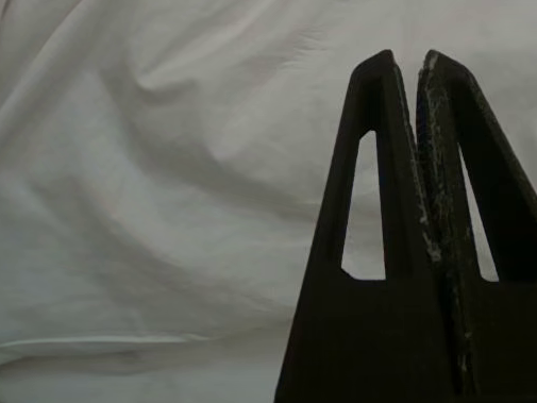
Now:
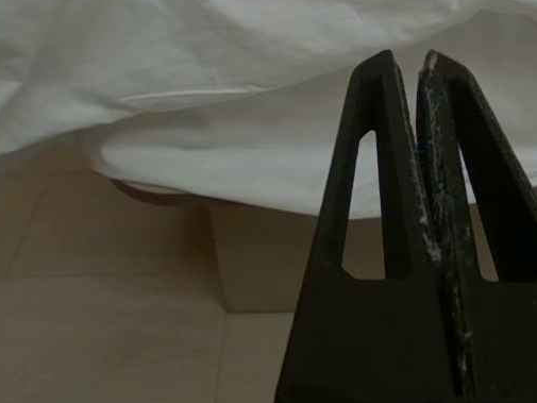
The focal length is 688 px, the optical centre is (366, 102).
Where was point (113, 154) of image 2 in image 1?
[7, 390]
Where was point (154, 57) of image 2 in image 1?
[49, 286]
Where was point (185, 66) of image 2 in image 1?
[95, 297]
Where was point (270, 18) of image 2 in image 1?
[214, 245]
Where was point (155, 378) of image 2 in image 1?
out of view
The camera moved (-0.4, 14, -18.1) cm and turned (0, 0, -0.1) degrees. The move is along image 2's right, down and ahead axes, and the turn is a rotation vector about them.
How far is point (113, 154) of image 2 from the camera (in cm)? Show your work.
In image 1: (7, 390)
Lens distortion: small
Without the rotation = (7, 390) rotated by (0, 0, 0.1) degrees = (6, 389)
Disparity in y = 389 - 154 = 235 px
Pixels from centre = 389 - 102 = 287 px
Depth = (focal length · move down - pixels from centre · move ahead) / disparity = (688 · 14 - 287 · (-18.1)) / 235 = (9632 - (-5194.7)) / 235 = 14826.7 / 235 = 63.1 cm
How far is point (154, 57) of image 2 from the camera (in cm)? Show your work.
In image 1: (49, 286)
Lens distortion: small
Without the rotation = (49, 286) rotated by (0, 0, 0.1) degrees = (49, 285)
Disparity in y = 285 - 57 = 228 px
Pixels from centre = 285 - 102 = 183 px
Depth = (focal length · move down - pixels from centre · move ahead) / disparity = (688 · 14 - 183 · (-18.1)) / 228 = (9632 - (-3312.3)) / 228 = 12944.3 / 228 = 56.8 cm
